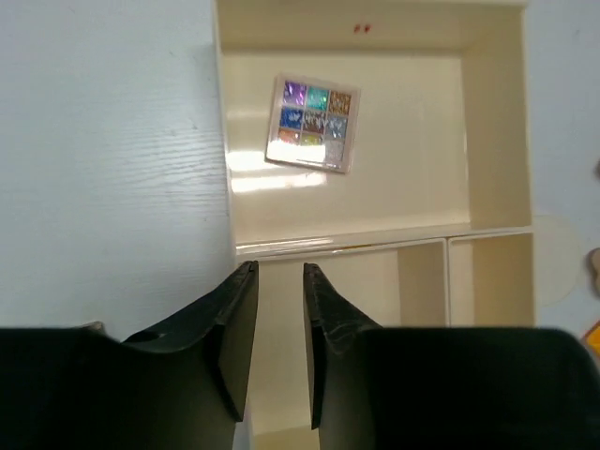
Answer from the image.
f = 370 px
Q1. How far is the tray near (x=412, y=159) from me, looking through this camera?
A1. Roughly 0.33 metres from the viewpoint.

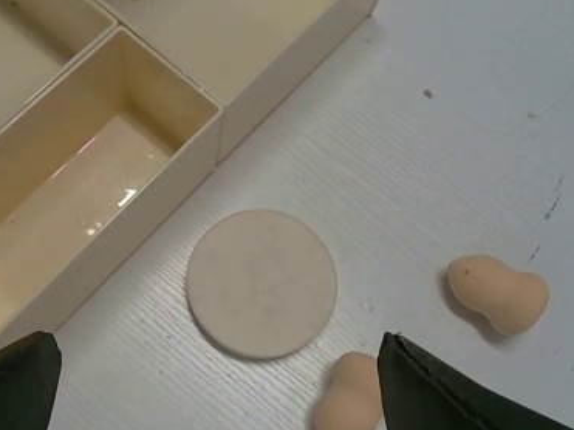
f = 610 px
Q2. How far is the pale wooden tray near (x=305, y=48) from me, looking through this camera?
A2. Roughly 0.37 metres from the viewpoint.

